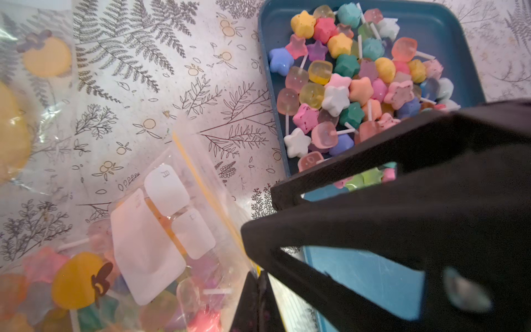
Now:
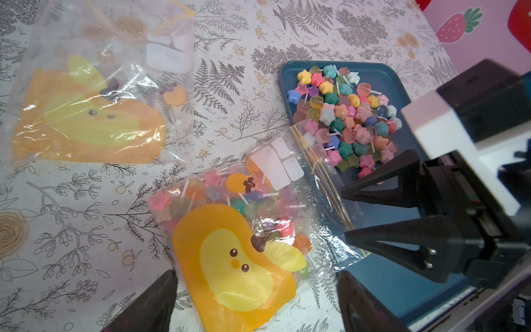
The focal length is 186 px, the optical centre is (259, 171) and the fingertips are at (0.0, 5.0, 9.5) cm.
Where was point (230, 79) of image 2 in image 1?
[169, 27]
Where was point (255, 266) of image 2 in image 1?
out of view
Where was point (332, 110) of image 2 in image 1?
[345, 87]
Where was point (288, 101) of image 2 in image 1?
[269, 70]
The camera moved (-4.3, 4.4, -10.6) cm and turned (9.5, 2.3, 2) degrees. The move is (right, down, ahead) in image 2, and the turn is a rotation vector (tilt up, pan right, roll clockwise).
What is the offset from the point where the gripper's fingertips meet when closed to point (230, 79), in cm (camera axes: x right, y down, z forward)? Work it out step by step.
In image 1: (169, 27)
Lens distortion: small
Corrected for the turn = (169, 27) rotated by (-9.5, -2.3, -2) degrees = (165, 72)
Disparity in x = 165 − 230 = -65 px
Pixels from centre = 165 − 259 = -94 px
Depth = (focal length × move right − pixels from centre × move ahead) / disparity = (186 × (-4.3) − (-94) × (-10.6)) / (-65) = (-799.8 − 996.4) / (-65) = -1796.2 / (-65) = 27.6 cm
Right of the camera ≈ -4.3 cm
Down from the camera ≈ -12.9 cm
From the fingertips = (right, down, depth) − fingertips = (-4.3, -12.9, 27.6) − (0.0, 5.0, 9.5) = (-4.3, -17.9, 18.1) cm
Between the fingers? no
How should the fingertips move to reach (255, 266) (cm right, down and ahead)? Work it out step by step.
In image 1: out of view, so can't triangulate
Depth ≈ 18.3 cm
Right of the camera ≈ -0.3 cm
Down from the camera ≈ 8.8 cm
From the fingertips = (right, down, depth) − fingertips = (-0.3, 8.8, 18.3) − (0.0, 5.0, 9.5) = (-0.3, 3.8, 8.8) cm
Between the fingers? no
